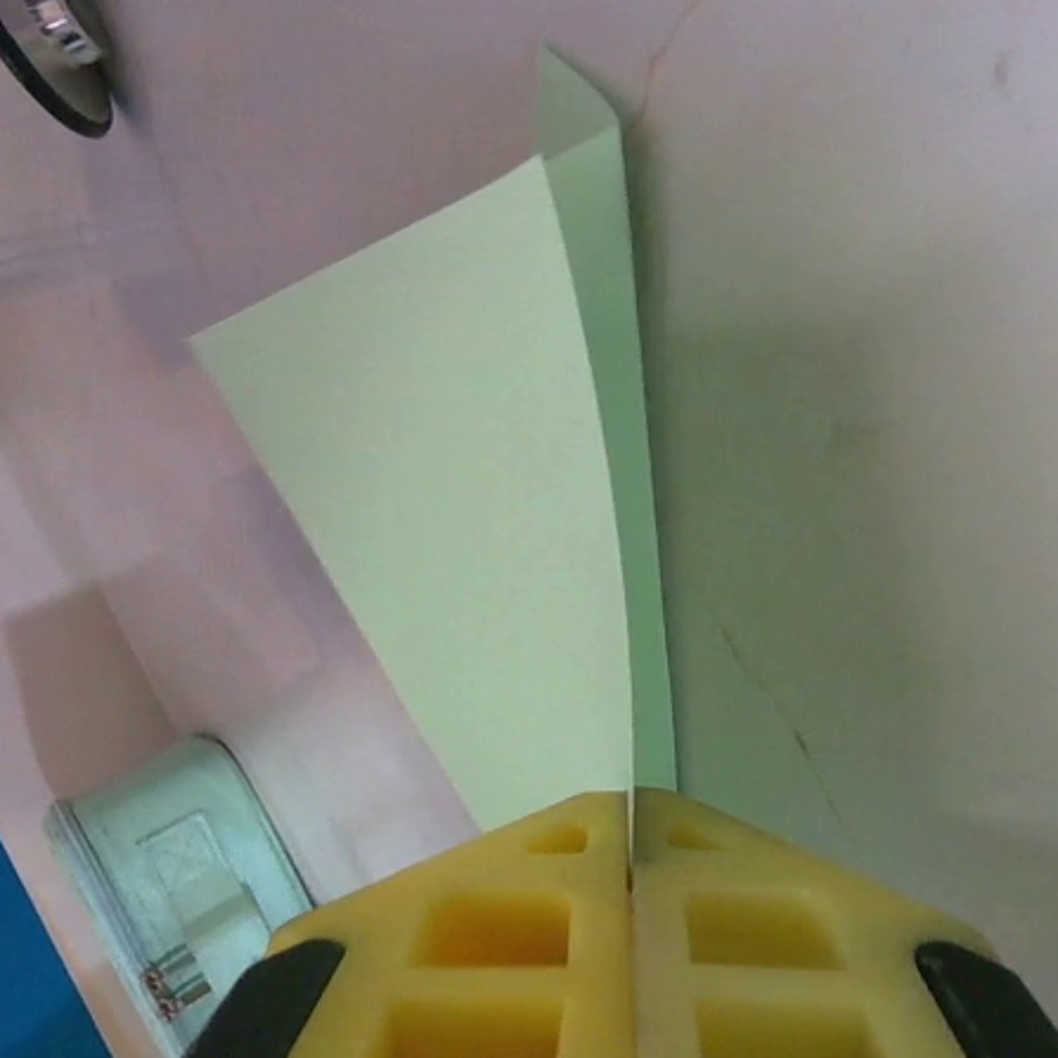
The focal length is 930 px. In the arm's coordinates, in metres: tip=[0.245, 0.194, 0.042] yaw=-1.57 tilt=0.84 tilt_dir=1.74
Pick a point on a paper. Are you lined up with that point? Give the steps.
Paper: pixel (436, 396)
Spot straight below the gripper: (830, 689)
Error right in the picture ≈ -0.079 m
Error up in the picture ≈ 0.010 m
Picture right, in the arm's axes = (cos(yaw), sin(yaw)) = (cos(-1.57), sin(-1.57)) = (0.001, -1.000)
Picture up, in the arm's axes = (-sin(yaw), cos(yaw)) = (1.000, 0.001)
Move = error right × picture right + error up × picture up = -0.079 × (0.001, -1.000) + 0.010 × (1.000, 0.001) = (0.010, 0.079) m
New position = tip + move = (0.245, 0.194) + (0.010, 0.079) = (0.255, 0.273) m
Distance to move = √(0.010² + 0.079²) = 0.080 m
Lined up (within 0.02 m)? 0.080 ≥ 0.02, so no
